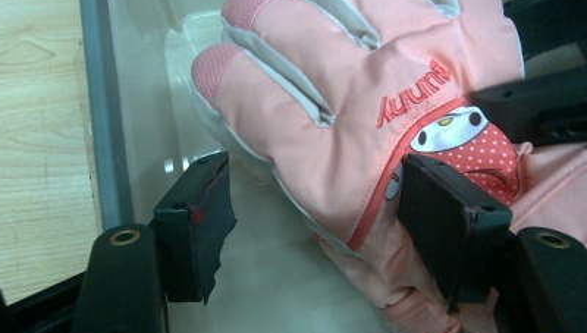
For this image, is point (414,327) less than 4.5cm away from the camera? no
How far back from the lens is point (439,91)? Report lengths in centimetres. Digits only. 9.5
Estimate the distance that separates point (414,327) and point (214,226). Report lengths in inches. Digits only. 2.7
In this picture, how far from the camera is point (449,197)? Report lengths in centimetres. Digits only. 7.0
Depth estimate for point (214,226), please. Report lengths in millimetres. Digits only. 84
